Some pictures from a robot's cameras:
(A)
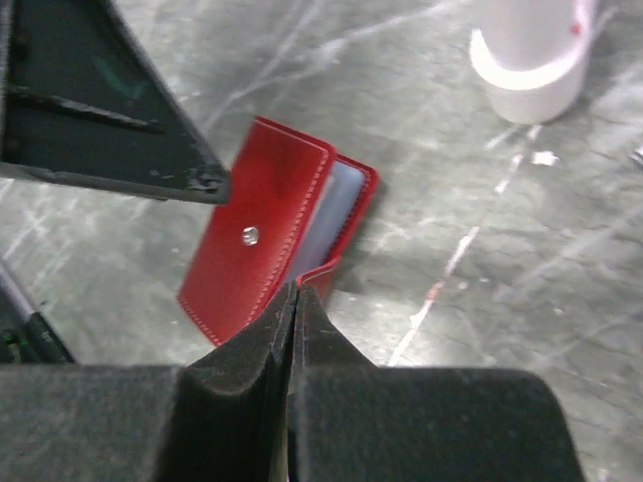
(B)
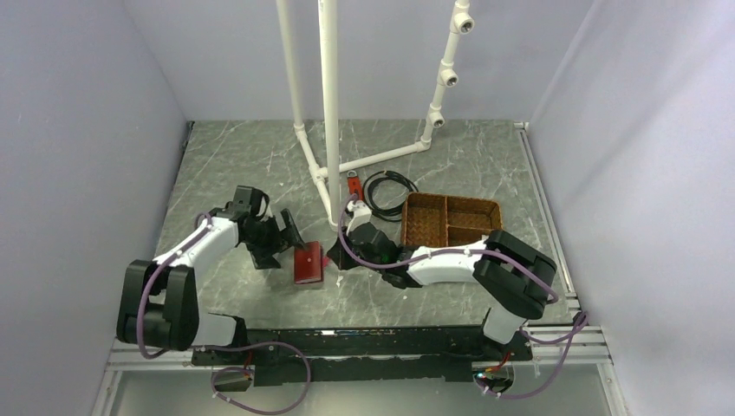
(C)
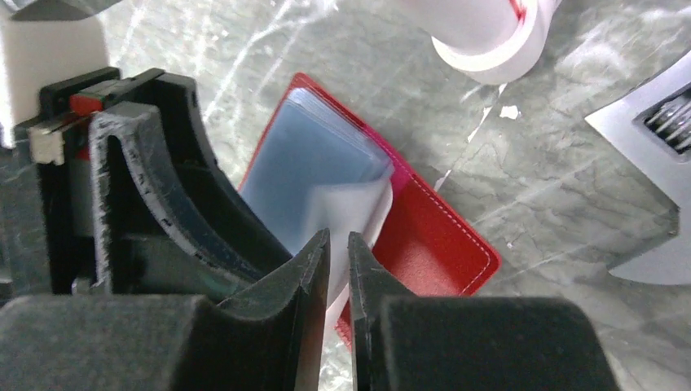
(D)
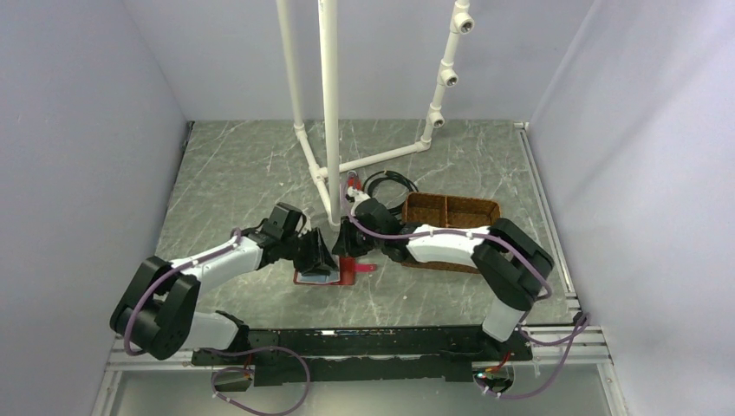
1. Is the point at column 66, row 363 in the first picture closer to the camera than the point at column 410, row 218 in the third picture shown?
no
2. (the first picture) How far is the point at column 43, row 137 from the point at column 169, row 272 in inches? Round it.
6 in
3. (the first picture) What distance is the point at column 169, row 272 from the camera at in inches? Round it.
11 in
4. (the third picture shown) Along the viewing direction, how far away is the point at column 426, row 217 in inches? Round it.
7 in
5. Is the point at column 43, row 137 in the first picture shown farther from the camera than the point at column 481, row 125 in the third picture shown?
no
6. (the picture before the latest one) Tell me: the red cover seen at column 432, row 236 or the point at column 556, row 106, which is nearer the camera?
the point at column 556, row 106
